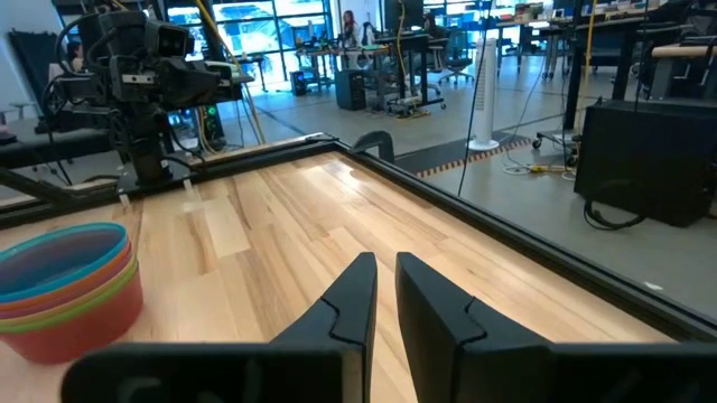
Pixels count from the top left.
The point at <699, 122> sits 1.71 meters from the camera.
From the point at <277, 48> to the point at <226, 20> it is 0.72 meters.
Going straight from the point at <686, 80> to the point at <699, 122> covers 0.72 meters.
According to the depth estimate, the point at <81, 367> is 0.04 meters from the camera.
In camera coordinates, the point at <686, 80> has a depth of 2.20 meters.
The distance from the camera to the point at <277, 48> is 5.06 meters.
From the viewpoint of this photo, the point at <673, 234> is 1.83 meters away.
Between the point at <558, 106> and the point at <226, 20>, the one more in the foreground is the point at <558, 106>.
